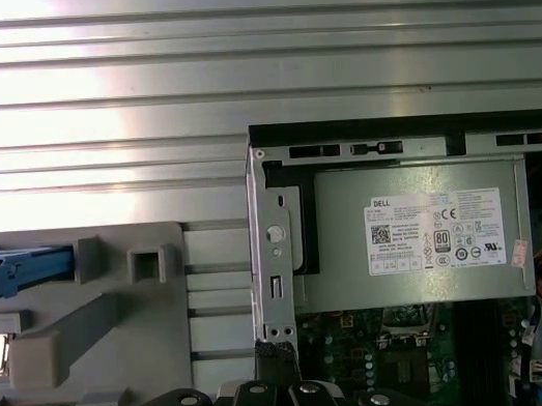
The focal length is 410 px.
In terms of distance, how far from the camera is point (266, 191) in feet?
0.686

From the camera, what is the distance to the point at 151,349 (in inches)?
14.37

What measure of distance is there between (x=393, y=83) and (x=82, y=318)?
33.5 centimetres

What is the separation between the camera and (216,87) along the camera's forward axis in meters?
0.380

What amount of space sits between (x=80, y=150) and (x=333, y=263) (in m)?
0.269

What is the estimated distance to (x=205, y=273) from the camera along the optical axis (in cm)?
37.6

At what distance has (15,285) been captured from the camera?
0.802 ft

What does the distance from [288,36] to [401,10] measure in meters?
0.112

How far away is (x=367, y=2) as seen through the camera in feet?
1.285

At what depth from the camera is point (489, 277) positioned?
231 millimetres

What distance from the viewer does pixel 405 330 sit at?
365 millimetres

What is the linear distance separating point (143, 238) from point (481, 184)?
0.894ft

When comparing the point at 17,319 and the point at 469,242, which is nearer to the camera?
the point at 469,242

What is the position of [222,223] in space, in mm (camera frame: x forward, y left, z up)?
(378, 45, -19)

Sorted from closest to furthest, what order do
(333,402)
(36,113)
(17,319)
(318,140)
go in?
1. (333,402)
2. (318,140)
3. (17,319)
4. (36,113)

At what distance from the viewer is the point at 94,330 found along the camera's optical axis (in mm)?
307

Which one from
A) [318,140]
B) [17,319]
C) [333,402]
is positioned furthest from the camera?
[17,319]

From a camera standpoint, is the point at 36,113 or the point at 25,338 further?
the point at 36,113

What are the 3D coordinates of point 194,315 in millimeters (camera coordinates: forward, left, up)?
(375, 71, -104)

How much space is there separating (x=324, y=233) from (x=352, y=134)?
5.5 centimetres

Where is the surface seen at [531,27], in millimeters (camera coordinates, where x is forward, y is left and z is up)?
(402, -251, 170)

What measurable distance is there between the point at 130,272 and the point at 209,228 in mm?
83
